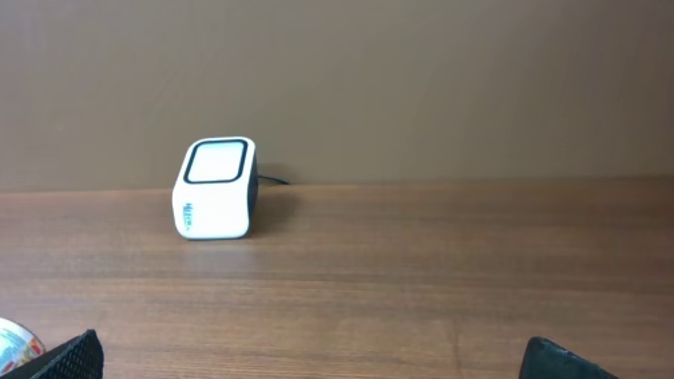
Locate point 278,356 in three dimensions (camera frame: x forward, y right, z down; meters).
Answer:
(0.335, -0.046, 0.131)

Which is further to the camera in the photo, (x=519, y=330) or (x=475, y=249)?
(x=475, y=249)

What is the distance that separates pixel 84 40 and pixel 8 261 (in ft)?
0.997

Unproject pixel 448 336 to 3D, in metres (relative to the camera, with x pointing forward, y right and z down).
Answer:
(0.349, 0.089, 0.118)

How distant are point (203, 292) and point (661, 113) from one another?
23.64 inches

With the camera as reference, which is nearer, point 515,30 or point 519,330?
point 519,330

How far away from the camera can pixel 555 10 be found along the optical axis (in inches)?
20.93

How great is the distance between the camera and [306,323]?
37.0cm

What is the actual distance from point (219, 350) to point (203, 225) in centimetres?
18.6

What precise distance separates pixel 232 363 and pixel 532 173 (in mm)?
484

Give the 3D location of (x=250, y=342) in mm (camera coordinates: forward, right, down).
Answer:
(352, -71, 126)

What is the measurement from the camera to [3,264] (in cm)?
47.6

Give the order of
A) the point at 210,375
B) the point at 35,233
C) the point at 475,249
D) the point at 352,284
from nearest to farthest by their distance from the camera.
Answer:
the point at 210,375 < the point at 352,284 < the point at 475,249 < the point at 35,233

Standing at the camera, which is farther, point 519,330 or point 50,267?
point 50,267

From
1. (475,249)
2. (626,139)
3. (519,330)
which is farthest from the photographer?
(626,139)

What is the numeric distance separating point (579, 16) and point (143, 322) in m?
0.585

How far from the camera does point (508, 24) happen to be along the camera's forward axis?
54.0cm

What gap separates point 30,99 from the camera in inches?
24.03

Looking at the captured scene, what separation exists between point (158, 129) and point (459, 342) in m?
0.497

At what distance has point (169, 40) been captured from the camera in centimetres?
56.7

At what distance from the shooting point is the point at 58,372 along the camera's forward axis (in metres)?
0.075

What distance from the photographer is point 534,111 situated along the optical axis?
58.4 centimetres

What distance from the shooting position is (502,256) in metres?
0.449
